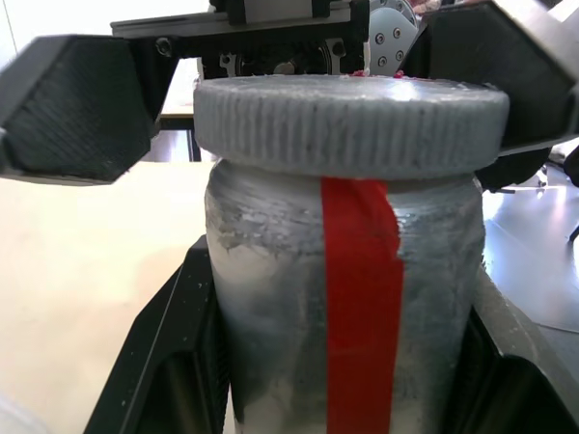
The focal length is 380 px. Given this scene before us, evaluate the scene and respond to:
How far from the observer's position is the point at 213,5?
0.342 ft

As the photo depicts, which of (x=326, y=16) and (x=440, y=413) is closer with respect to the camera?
(x=440, y=413)

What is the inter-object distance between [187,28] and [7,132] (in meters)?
0.060

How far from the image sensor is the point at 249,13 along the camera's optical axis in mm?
101

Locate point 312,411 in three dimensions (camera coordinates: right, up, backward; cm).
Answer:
(0.4, -3.2, -6.2)

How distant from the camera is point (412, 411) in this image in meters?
0.062

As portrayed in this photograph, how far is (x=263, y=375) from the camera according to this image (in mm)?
63

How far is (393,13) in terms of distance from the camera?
0.625ft

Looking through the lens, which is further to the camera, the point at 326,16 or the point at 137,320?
the point at 326,16

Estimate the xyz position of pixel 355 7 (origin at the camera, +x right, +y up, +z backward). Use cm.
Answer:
(1.8, 5.8, -10.5)

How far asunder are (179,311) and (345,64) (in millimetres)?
88

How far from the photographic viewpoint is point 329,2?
0.101m

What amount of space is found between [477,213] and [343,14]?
7.2cm

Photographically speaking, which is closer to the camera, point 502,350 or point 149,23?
point 502,350

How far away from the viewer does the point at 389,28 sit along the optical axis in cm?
19.3

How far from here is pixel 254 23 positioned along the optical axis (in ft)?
0.334

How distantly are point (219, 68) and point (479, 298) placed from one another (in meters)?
0.096

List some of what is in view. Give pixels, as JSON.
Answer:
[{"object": "small cylindrical jar", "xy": [344, 319]}]
